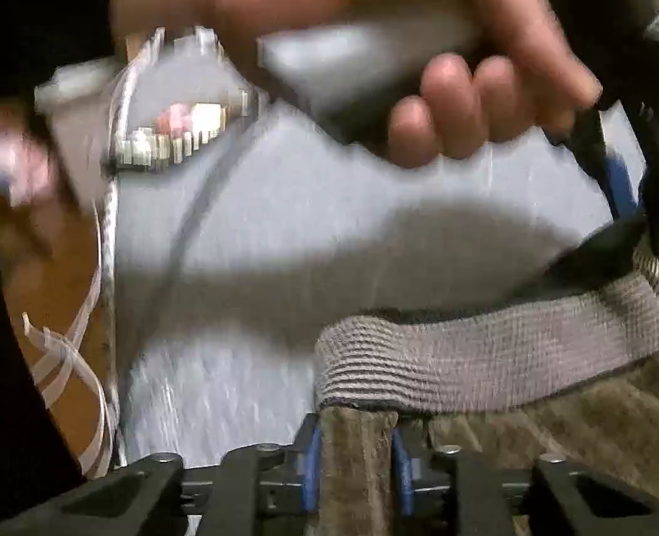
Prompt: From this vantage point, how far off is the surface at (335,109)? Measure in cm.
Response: I'd say 15.8 centimeters.

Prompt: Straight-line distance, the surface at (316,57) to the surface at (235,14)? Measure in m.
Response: Around 0.034 meters.

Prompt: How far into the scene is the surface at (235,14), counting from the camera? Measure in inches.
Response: About 5.9 inches.

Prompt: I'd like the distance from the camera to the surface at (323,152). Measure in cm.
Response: I'd say 43.8 centimeters.

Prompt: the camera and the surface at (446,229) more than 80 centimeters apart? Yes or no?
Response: No.

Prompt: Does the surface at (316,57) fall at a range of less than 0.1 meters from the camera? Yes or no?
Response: No.

